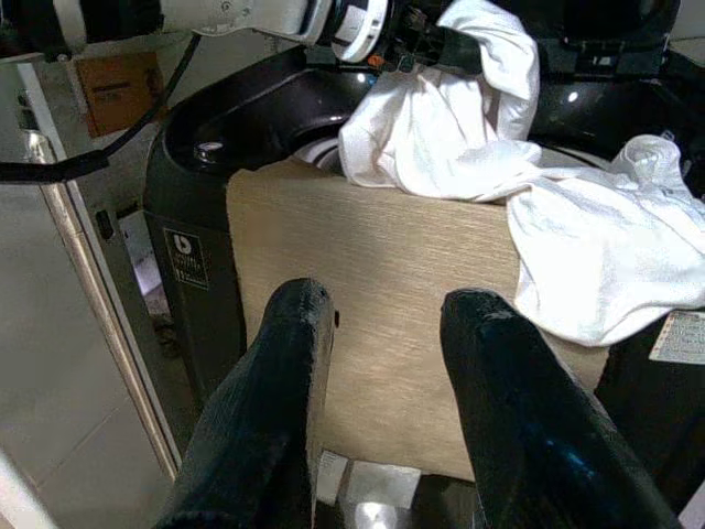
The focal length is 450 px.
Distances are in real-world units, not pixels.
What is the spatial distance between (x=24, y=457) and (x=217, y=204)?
0.335 meters

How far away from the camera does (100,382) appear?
0.547 metres

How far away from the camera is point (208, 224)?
44.3 cm

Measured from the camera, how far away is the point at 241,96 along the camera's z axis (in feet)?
1.883

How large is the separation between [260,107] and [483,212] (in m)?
0.392

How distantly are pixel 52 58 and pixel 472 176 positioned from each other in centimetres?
27.2

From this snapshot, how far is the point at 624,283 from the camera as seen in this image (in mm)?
286

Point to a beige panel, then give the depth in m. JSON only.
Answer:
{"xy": [386, 287], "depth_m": 0.384}

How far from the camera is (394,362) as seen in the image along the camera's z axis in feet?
1.351

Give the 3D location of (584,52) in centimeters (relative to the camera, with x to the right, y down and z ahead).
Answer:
(31.5, -27.9, 58.0)

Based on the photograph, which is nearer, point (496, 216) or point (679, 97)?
point (496, 216)

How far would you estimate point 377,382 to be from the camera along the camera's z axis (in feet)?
1.409

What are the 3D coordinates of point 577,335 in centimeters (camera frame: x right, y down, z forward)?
(15.7, 5.0, 30.0)

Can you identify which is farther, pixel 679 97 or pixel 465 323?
pixel 679 97

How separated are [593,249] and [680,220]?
7.0cm

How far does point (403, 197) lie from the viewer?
0.360m

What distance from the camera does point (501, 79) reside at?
345 mm

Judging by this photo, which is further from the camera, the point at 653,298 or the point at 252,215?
the point at 252,215
